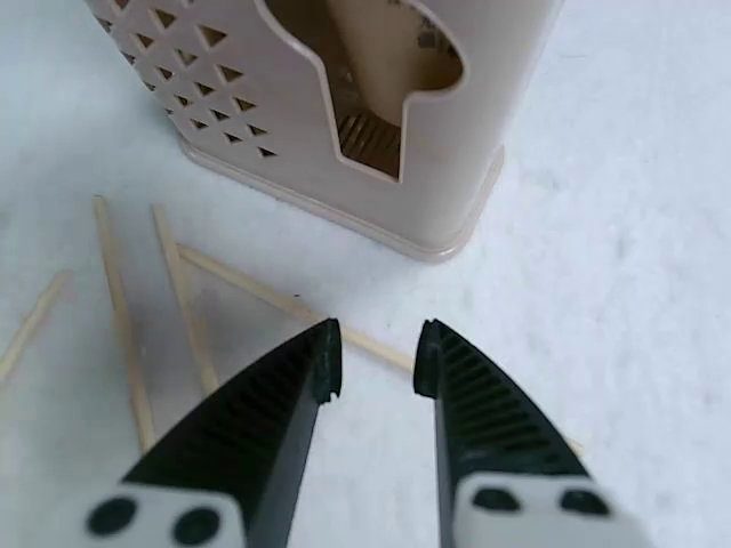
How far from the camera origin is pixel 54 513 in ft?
0.642

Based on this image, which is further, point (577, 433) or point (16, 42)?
point (16, 42)

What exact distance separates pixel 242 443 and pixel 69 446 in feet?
0.506

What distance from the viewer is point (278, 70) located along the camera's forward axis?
0.465 ft

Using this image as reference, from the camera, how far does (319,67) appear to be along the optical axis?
0.133 metres

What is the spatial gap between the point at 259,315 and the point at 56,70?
0.569 feet

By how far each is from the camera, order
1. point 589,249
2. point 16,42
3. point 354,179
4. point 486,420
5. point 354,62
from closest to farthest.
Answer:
point 486,420 < point 354,62 < point 354,179 < point 589,249 < point 16,42

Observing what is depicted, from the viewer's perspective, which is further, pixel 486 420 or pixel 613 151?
pixel 613 151

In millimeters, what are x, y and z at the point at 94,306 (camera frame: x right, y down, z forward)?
(-121, 14, 221)

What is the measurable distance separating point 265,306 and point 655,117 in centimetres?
19.4

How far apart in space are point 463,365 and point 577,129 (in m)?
0.161

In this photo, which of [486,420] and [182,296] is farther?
[182,296]

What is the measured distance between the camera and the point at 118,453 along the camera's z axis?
0.661ft

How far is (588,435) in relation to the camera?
0.641 feet

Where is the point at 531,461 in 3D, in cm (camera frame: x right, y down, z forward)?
(2.6, 3.2, 8.8)

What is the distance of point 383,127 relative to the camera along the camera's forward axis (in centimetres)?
16.0

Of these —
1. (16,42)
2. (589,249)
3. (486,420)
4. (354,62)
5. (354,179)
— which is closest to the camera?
(486,420)

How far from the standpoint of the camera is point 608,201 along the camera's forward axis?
22.4cm

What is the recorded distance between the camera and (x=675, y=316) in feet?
0.680

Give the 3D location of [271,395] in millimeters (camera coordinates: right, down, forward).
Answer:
(-22, 25, 106)

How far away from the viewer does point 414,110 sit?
128 millimetres

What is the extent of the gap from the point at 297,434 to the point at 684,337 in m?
0.170

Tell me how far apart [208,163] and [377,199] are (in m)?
0.090
